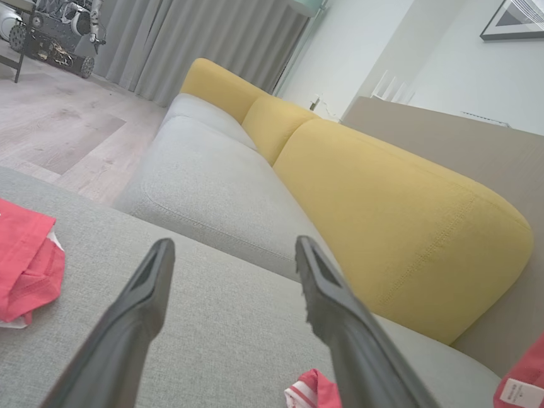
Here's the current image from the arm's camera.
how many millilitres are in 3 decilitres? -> there are 300 millilitres in 3 decilitres.
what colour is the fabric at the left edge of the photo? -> it's red, with a bit of white showing.
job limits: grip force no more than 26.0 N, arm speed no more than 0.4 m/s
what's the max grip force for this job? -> the max grip force is 26.0 N.
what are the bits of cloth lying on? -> they're lying on the seat of a sofa.
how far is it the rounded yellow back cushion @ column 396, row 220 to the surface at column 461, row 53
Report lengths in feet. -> 4.6 ft
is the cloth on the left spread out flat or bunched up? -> it's bunched up.
